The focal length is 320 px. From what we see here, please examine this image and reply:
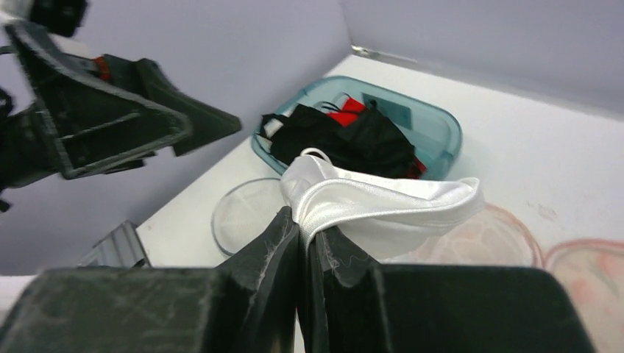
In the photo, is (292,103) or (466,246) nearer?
(466,246)

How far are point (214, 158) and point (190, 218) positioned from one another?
193 millimetres

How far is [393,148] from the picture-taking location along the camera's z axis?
1.596ft

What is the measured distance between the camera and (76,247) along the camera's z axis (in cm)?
69.9

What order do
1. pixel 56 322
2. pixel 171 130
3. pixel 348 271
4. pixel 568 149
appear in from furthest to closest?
pixel 568 149
pixel 171 130
pixel 348 271
pixel 56 322

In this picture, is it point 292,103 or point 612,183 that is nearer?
point 612,183

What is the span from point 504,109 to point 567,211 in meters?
0.226

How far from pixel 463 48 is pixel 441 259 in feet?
1.466

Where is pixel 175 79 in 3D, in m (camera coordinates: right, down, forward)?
(-0.286, -0.205, 0.677)

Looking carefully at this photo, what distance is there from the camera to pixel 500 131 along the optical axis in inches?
21.30

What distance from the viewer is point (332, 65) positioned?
0.910m

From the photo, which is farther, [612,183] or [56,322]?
[612,183]

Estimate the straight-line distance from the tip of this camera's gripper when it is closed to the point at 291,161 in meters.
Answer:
0.394

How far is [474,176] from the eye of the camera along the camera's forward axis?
502 millimetres

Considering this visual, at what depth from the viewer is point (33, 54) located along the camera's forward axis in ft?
0.641

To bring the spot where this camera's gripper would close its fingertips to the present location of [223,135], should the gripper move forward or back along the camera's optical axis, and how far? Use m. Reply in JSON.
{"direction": "forward", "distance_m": 0.154}

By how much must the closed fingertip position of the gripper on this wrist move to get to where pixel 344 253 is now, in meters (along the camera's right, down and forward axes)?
(0.013, 0.003, -0.060)

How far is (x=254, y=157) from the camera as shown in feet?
2.400

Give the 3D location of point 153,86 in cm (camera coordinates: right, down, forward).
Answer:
(-14.8, -8.5, 30.1)

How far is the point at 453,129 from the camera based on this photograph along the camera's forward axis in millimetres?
469

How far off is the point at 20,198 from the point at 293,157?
1.745ft

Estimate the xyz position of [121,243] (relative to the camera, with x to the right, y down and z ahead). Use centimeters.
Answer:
(-40.9, 14.7, 68.9)

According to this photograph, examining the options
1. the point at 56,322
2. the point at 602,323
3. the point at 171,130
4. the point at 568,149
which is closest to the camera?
the point at 56,322

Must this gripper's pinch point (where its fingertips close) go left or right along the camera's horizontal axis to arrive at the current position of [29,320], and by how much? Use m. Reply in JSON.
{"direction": "left", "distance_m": 0.024}

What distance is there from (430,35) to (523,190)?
40.4cm

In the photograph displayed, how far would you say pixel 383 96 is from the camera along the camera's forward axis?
586 millimetres

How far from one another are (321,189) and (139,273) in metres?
0.101
